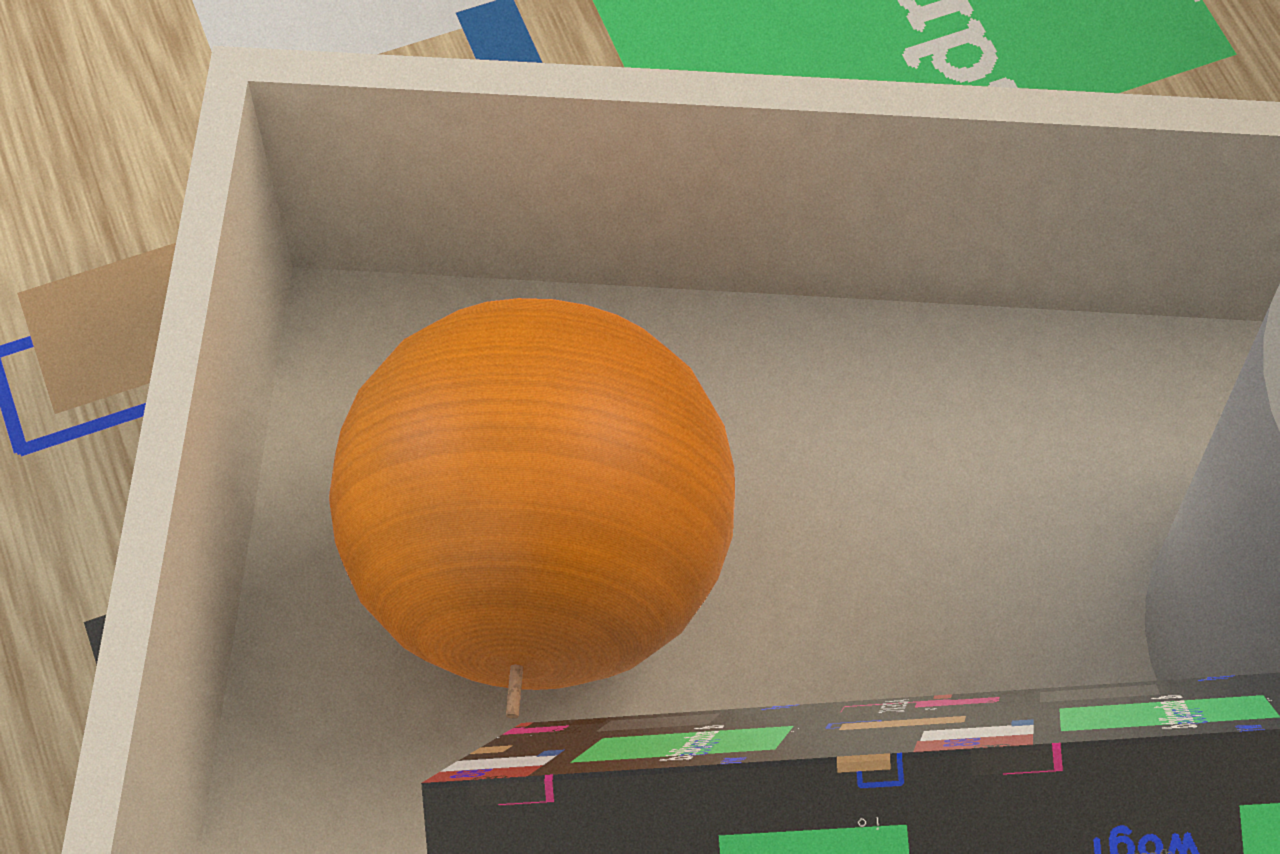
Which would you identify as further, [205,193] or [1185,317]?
[1185,317]

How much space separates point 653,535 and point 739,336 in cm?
10.7

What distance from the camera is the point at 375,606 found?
1.528 feet

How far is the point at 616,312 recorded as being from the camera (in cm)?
54.9

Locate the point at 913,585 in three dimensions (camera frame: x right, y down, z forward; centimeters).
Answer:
(5.9, 3.4, 51.6)

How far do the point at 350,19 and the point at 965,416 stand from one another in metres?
0.18

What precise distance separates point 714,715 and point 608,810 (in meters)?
0.06

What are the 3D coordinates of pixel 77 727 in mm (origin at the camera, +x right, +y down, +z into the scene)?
(-119, 64, 504)

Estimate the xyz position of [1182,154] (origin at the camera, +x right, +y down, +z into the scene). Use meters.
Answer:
(0.112, -0.056, 0.492)

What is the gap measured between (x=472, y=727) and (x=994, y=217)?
15.7 cm

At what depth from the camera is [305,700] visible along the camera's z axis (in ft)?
1.65

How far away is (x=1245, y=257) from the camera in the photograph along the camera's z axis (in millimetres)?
525

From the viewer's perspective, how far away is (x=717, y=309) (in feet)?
1.80

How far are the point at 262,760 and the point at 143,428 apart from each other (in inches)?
3.30

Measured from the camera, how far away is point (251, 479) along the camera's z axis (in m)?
0.52

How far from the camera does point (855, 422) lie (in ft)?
1.75

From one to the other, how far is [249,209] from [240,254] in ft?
0.04

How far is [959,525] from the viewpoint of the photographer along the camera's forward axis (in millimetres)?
523

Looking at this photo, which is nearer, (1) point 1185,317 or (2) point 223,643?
(2) point 223,643

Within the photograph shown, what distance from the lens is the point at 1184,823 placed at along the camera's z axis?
1.104 ft
